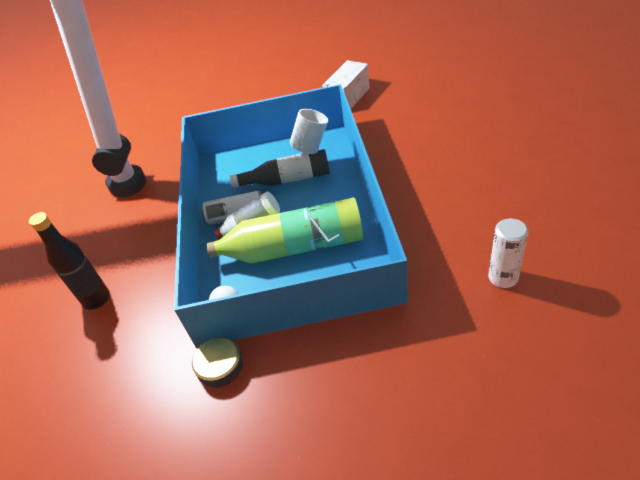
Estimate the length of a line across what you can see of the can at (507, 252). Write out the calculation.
Physical size ~ 5.2 cm
Edges: (492, 251), (523, 255)
Size in pixels = sqrt((523 - 492)**2 + (255 - 251)**2) = 31 px
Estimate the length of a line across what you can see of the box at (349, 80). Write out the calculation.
Physical size ~ 9.5 cm
Edges: (338, 69), (363, 93)
Size in pixels = sqrt((363 - 338)**2 + (93 - 69)**2) = 35 px
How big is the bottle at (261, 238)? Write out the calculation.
Physical size ~ 31.0 cm
Edges: (207, 250), (359, 218)
Size in pixels = sqrt((359 - 207)**2 + (250 - 218)**2) = 155 px
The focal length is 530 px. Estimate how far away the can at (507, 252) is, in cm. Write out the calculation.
Distance = focal length * physical size / size in pixels = 530 * 5.2 / 31 = 88.9 cm
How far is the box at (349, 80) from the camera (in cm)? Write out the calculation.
Distance = focal length * physical size / size in pixels = 530 * 9.5 / 35 = 143.9 cm
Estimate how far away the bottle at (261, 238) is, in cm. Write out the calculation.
Distance = focal length * physical size / size in pixels = 530 * 31.0 / 155 = 106.0 cm
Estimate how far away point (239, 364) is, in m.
0.910
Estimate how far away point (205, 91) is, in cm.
161.4
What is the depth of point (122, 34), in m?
1.994
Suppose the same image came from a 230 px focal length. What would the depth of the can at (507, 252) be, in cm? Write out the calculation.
Distance = focal length * physical size / size in pixels = 230 * 5.2 / 31 = 38.6 cm
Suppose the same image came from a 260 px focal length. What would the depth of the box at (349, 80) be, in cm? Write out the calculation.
Distance = focal length * physical size / size in pixels = 260 * 9.5 / 35 = 70.6 cm
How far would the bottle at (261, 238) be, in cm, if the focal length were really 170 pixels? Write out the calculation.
Distance = focal length * physical size / size in pixels = 170 * 31.0 / 155 = 34.0 cm
